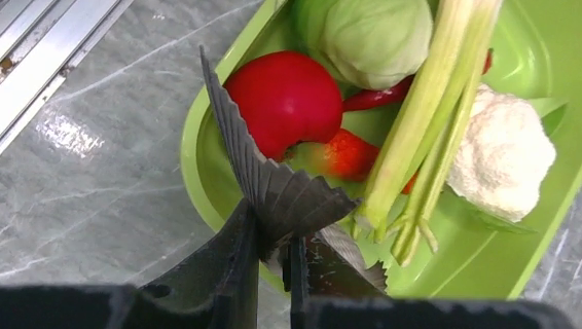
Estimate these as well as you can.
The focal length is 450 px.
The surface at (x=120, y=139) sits 30.6 centimeters from the camera.
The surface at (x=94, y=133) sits 30.0 centimeters from the camera.
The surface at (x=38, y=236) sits 28.9 centimeters from the camera.
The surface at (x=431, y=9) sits 36.3 centimeters from the camera.
